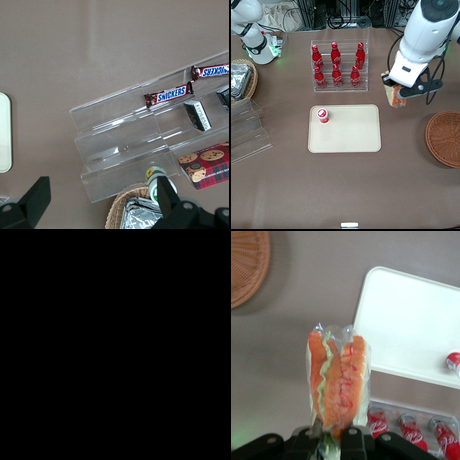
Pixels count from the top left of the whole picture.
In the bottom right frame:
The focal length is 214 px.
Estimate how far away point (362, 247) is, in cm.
51.9
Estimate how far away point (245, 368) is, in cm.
57.8
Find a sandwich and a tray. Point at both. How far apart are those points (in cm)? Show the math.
Sandwich: at (337, 381), depth ≈ 15.4 cm
Tray: at (423, 328), depth ≈ 56.6 cm
Difference across the image ≈ 18.3 cm
Depth difference = 56.6 - 15.4 = 41.2 cm
Distance = √(difference across the image² + depth difference²) = √(18.3² + 41.2²) = 45.1 cm
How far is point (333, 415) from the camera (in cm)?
13.7
